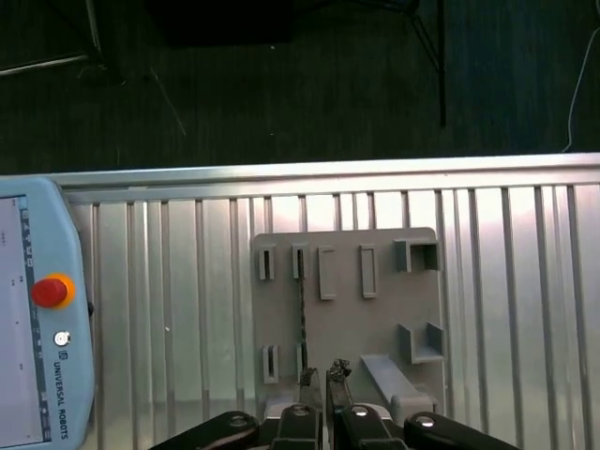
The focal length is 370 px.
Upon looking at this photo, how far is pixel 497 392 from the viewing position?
0.422 meters

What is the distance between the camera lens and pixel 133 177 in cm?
42.7

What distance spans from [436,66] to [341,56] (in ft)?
1.066

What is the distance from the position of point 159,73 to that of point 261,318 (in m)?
1.196

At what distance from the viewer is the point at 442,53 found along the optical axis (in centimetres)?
112.8

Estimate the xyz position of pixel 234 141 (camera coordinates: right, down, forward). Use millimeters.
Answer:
(-222, -310, 1292)

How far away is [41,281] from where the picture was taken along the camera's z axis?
36.4cm

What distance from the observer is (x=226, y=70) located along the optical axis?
51.56 inches

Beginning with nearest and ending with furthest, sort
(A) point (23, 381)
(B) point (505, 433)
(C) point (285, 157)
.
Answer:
(A) point (23, 381) < (B) point (505, 433) < (C) point (285, 157)

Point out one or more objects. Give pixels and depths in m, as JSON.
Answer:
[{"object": "ram", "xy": [302, 309], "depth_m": 0.400}, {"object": "tray", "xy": [375, 309], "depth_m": 0.419}, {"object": "pale blue pendant", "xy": [40, 316], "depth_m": 0.383}, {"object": "slatted metal table", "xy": [525, 309], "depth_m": 0.427}]

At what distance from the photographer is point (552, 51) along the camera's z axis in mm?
1331

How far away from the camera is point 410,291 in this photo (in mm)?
421

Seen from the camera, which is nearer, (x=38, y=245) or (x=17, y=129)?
(x=38, y=245)

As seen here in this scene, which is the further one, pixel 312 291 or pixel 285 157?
pixel 285 157

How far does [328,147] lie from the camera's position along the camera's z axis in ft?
4.230

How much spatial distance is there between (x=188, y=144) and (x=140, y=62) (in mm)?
353

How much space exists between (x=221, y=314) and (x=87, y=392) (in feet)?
0.513

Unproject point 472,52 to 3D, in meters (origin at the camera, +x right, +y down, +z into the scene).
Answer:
(0.627, -0.641, 1.323)
